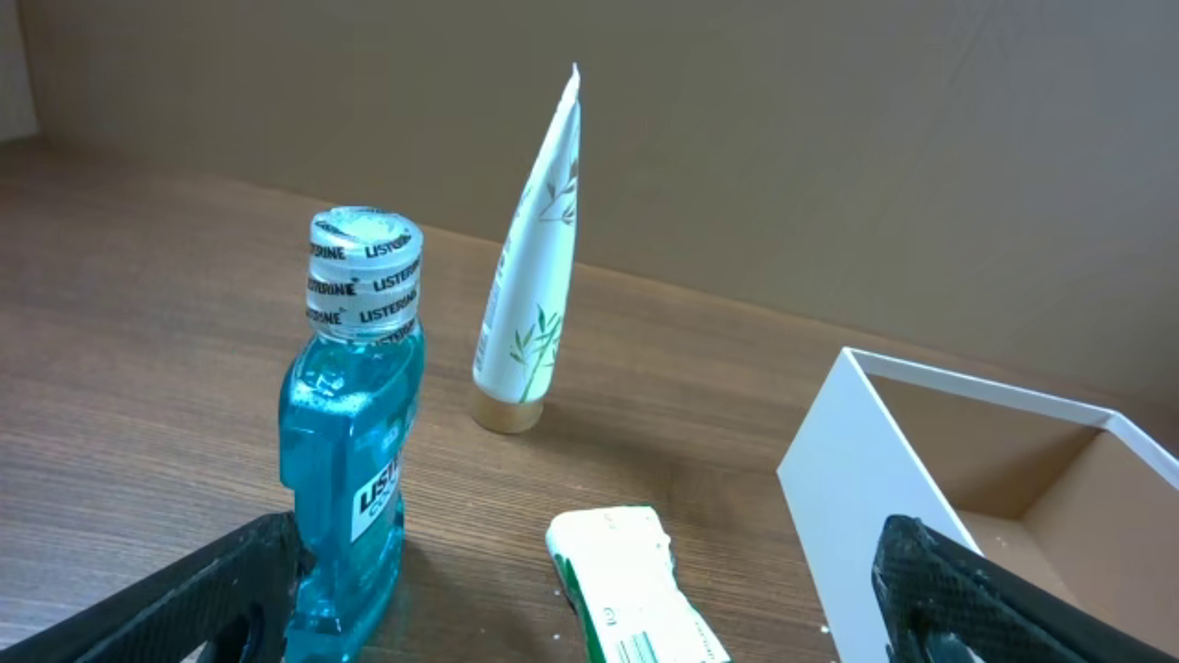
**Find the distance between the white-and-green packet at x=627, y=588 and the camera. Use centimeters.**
25.6

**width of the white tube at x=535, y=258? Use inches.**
1.5

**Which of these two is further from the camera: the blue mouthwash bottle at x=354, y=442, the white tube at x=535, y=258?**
white tube

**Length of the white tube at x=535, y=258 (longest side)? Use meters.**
0.211

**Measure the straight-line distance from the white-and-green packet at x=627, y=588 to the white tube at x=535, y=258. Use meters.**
0.166

